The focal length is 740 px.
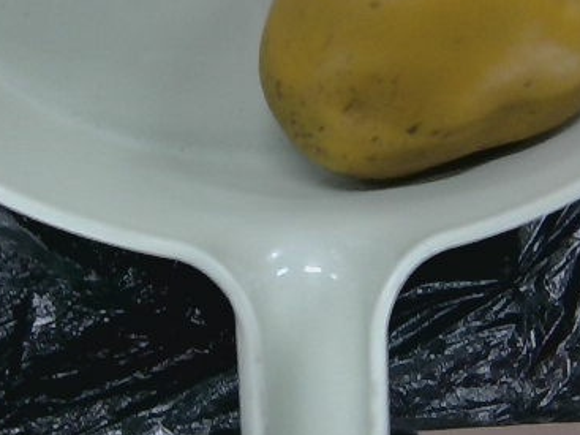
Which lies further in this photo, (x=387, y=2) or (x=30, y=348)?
(x=30, y=348)

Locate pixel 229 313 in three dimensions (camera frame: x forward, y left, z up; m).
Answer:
(0.304, 0.025, -0.040)

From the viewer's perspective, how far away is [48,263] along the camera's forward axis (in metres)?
0.289

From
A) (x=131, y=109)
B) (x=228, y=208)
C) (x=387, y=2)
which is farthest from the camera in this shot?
(x=131, y=109)

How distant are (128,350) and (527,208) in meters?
0.204

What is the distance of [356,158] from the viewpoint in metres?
0.161

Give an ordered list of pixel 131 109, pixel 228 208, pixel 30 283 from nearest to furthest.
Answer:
pixel 228 208
pixel 131 109
pixel 30 283

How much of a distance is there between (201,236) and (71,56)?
6.9cm

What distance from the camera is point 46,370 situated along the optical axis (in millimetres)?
301

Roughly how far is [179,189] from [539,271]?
0.206 meters

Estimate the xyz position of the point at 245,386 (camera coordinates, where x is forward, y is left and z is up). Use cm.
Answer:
(14.0, 0.8, -3.2)

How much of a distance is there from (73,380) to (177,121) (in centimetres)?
15.8

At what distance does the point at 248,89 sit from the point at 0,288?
0.154m

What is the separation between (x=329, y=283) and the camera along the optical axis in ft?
0.471

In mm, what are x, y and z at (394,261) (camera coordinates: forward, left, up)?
(142, -20, -9)

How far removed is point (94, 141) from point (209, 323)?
0.138 meters

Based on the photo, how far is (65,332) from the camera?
0.297 metres

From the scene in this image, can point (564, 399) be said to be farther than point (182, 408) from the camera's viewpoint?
Yes

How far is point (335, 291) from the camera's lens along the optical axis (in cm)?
14.3

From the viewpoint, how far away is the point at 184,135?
0.190 metres

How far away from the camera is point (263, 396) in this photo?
0.456 ft

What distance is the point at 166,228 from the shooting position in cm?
15.1

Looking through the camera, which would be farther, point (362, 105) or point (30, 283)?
point (30, 283)
